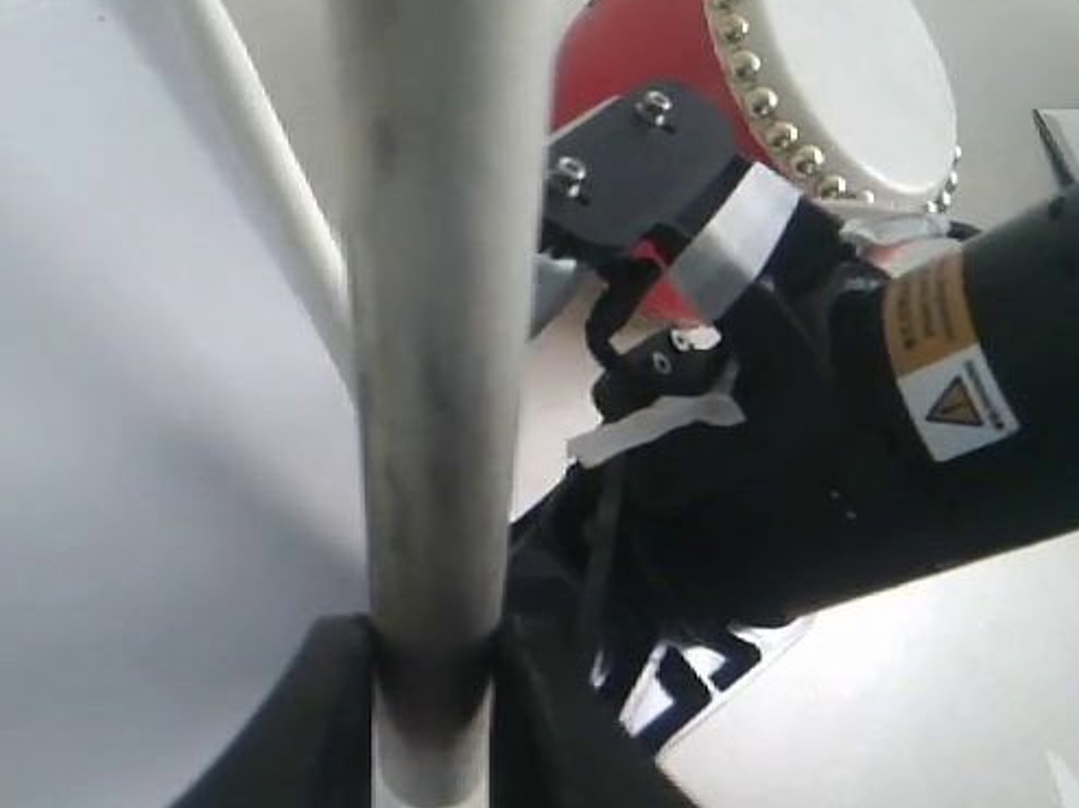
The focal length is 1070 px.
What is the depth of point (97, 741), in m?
0.258
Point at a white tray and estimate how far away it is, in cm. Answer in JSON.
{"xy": [51, 525], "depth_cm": 26.6}
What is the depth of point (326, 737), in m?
0.089
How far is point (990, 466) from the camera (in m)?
0.180
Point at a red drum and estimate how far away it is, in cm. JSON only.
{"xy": [793, 31], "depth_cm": 32.4}
